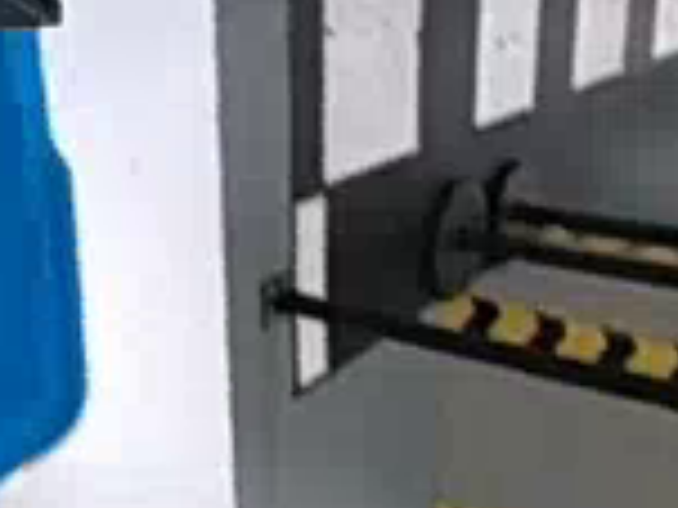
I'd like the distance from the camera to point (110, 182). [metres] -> 0.51 m.
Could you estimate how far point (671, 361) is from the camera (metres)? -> 2.39 m.
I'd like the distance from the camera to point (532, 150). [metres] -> 3.05 m.
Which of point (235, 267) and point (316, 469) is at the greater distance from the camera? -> Point (316, 469).
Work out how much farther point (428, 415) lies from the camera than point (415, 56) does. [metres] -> 0.46 m.
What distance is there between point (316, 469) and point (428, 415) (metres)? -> 0.58 m.
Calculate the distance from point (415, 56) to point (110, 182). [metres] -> 1.87 m.
